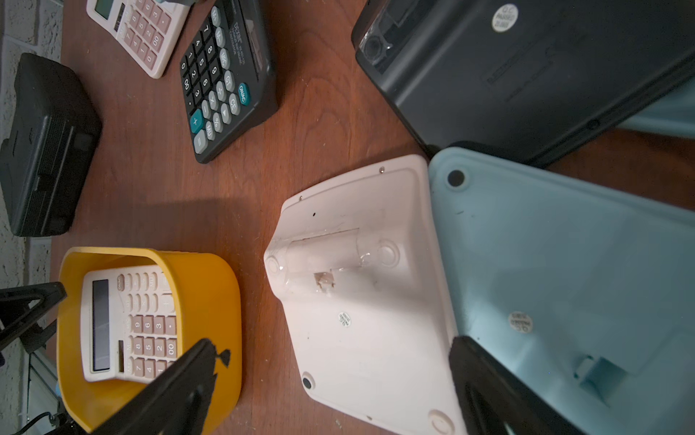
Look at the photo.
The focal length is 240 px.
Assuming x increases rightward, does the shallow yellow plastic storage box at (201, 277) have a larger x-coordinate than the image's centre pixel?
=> No
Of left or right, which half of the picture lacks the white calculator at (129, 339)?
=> Right
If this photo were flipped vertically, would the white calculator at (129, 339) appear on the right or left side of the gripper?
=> Left
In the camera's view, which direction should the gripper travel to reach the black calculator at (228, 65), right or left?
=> Left
